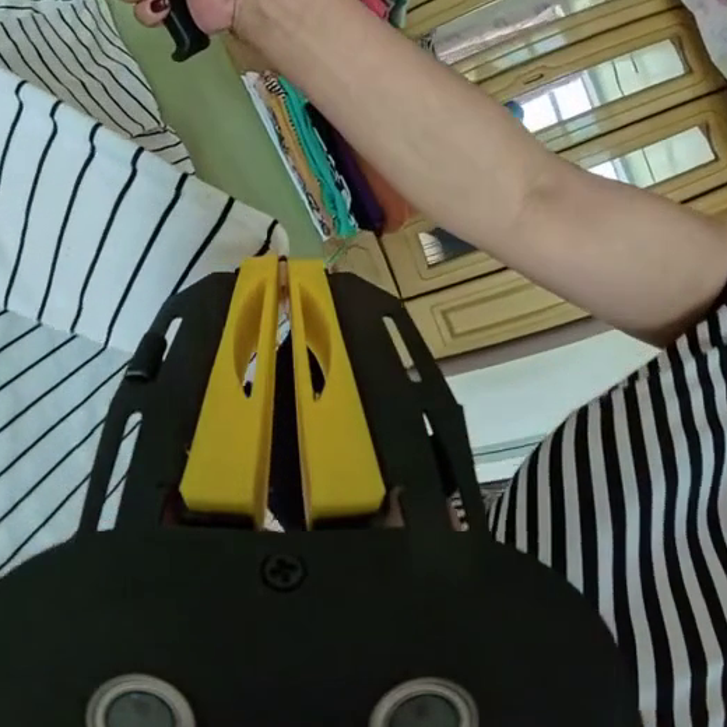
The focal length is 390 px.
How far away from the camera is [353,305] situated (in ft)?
0.338

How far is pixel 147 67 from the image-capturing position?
30.7cm

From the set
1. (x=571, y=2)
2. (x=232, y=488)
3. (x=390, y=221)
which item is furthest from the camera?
(x=571, y=2)

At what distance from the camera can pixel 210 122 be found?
1.335 ft

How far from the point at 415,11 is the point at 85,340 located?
1.295 meters

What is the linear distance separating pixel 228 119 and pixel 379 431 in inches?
21.01

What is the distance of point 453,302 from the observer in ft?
4.756

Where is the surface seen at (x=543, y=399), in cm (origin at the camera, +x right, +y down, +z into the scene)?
(72.6, 16.6, 154.1)

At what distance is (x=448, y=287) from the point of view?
4.649 ft

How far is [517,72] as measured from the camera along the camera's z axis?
966mm

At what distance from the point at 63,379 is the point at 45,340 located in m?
0.029

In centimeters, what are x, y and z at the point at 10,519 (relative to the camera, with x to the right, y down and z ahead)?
(-19.0, 10.3, 15.8)

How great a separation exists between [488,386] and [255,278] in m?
1.558

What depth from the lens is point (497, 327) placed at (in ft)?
4.837

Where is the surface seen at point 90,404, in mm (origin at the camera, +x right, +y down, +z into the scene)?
(-181, 36, 225)

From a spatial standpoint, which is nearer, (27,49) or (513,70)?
(27,49)

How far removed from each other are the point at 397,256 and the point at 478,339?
1.503 feet

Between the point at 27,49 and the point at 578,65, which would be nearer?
the point at 27,49

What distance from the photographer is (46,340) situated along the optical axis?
0.203m

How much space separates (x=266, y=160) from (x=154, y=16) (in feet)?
1.292

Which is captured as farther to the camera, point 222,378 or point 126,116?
point 126,116

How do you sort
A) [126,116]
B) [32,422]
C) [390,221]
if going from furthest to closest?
[390,221] → [126,116] → [32,422]

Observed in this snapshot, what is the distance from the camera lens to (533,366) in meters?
1.471
